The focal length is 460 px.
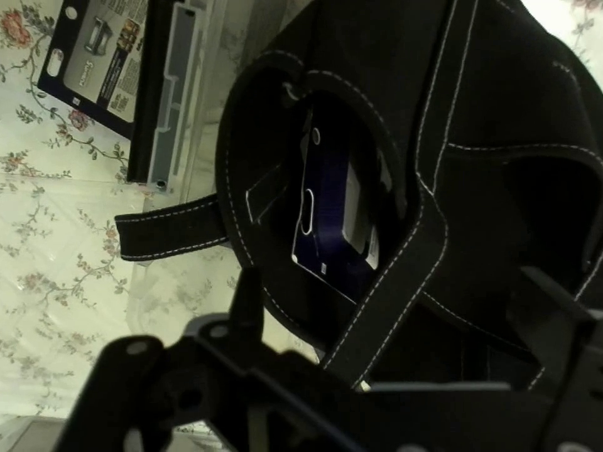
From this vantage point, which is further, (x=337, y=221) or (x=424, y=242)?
(x=337, y=221)

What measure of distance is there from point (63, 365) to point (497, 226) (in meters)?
0.683

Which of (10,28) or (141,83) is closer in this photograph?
(141,83)

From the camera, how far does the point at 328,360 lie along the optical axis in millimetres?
260

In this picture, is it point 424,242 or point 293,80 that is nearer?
point 293,80

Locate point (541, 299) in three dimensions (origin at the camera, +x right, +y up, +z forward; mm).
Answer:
(71, -22, 136)

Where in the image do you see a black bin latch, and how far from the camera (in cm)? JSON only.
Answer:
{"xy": [148, 94], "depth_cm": 28.0}

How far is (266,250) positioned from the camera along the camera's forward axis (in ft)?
0.944

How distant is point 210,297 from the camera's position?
0.656 meters

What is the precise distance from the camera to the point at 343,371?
10.29 inches

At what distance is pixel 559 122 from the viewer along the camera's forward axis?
0.326 metres

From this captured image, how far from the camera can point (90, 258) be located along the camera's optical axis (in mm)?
647

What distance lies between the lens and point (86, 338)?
0.710m

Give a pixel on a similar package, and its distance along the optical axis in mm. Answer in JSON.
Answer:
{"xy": [98, 63], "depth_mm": 510}

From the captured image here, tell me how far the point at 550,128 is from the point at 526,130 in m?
0.015

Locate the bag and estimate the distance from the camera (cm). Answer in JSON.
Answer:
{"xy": [482, 100], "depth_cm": 35.6}

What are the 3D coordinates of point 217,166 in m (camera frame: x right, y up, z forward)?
(-0.047, 0.033, 0.257)

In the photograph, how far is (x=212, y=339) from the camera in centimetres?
11.2

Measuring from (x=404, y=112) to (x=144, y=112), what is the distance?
0.170 metres

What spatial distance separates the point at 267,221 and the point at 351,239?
60 millimetres
